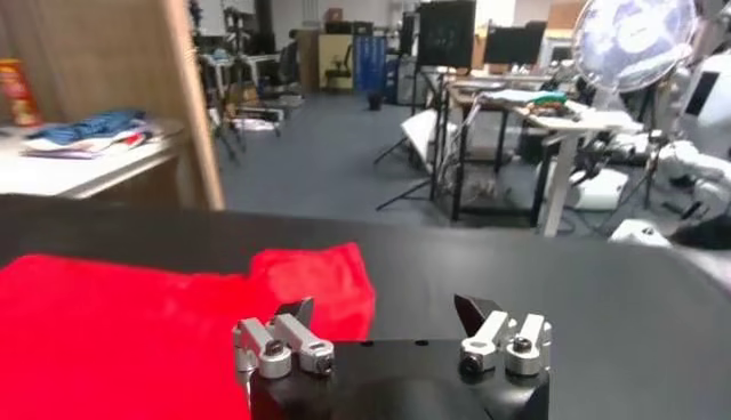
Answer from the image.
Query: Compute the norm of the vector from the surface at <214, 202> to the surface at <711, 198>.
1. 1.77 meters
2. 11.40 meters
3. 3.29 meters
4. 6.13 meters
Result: 1.
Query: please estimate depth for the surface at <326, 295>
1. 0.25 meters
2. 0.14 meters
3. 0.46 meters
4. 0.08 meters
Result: 3.
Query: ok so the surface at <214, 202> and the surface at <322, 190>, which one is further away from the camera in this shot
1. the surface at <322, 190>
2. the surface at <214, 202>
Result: 1.
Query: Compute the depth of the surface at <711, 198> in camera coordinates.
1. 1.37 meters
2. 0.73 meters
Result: 1.
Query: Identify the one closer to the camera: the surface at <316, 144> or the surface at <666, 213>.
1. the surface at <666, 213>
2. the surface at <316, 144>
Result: 1.
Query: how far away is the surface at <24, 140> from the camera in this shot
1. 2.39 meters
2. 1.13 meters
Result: 2.
